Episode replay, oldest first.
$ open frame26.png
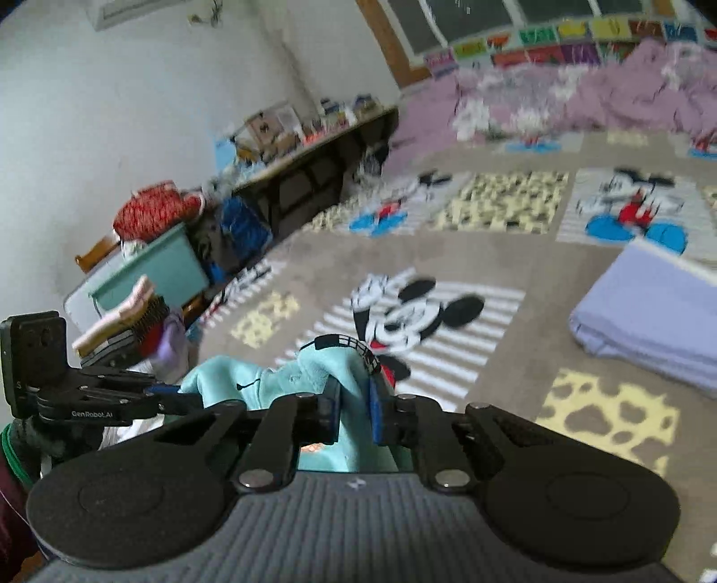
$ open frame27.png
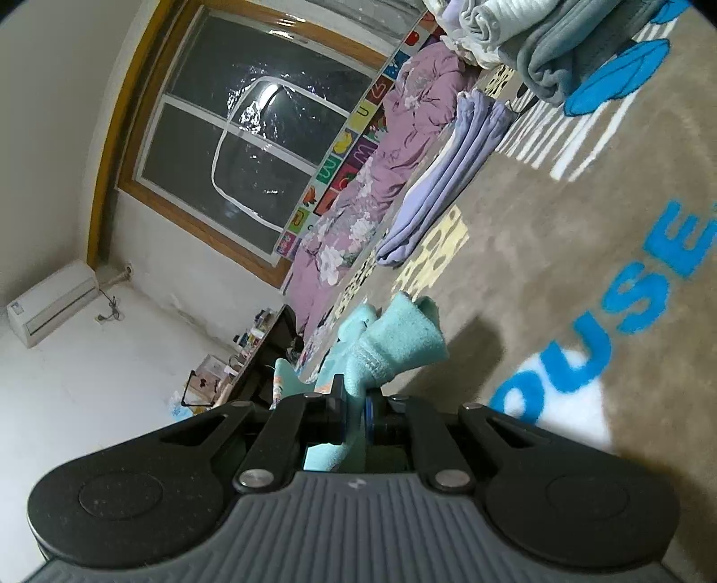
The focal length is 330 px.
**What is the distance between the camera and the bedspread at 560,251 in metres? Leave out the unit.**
0.14

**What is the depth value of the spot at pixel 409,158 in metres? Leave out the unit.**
1.28

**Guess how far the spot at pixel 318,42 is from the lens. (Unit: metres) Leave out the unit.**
1.45

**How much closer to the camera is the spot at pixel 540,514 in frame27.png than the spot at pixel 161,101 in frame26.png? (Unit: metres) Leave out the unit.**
1.35

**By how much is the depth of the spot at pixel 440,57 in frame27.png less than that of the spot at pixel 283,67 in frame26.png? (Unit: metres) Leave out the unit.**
0.80

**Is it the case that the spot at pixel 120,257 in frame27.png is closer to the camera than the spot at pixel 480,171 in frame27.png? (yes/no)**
No.

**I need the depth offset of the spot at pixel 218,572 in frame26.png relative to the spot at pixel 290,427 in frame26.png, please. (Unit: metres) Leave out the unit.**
-0.05

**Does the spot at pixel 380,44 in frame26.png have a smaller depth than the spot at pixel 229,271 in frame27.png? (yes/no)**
Yes.

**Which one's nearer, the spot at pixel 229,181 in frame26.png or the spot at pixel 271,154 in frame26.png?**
spot at pixel 229,181 in frame26.png

